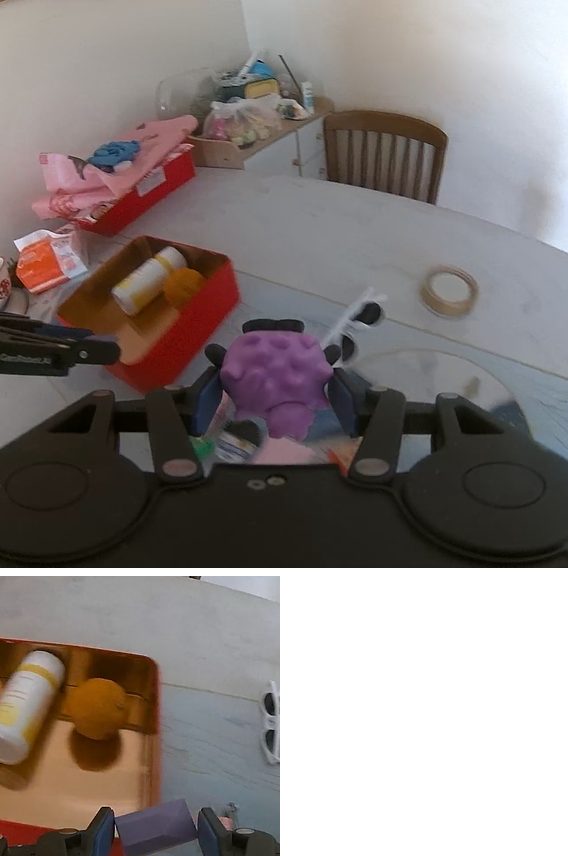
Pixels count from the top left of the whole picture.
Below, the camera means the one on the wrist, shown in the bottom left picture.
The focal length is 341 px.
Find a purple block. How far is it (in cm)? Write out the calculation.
Position in the image: (158, 834)
Edge pixels: (120, 839), (191, 817)
Size in pixels = sqrt((191 - 120)**2 + (839 - 817)**2) = 74 px
True size ~ 2.9 cm
Distance from the camera = focal length * true size / size in pixels = 341 * 2.9 / 74 = 13.4 cm
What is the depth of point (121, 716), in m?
0.289
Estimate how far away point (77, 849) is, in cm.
10.2
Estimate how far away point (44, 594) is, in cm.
47.3
